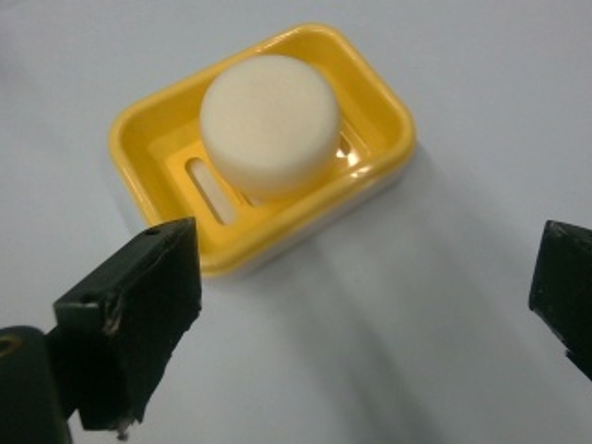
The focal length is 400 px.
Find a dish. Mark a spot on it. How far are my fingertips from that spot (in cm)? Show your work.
Where the fingertips would meet: at (356, 245), depth: about 11.2 cm
Dish: at (365, 100), depth: about 20.9 cm
Forward = object depth - fingertip depth = 20.9 - 11.2 = 9.7 cm
Right of the fingertips: about 1.2 cm
Down from the fingertips: about -6.9 cm
Distance = sqrt(forward^2 + right^2 + down^2) = sqrt(9.7^2 + 1.2^2 + (-6.9)^2) = 12.0 cm
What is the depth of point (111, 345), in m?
0.061
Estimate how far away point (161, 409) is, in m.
0.177
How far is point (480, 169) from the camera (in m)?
0.226
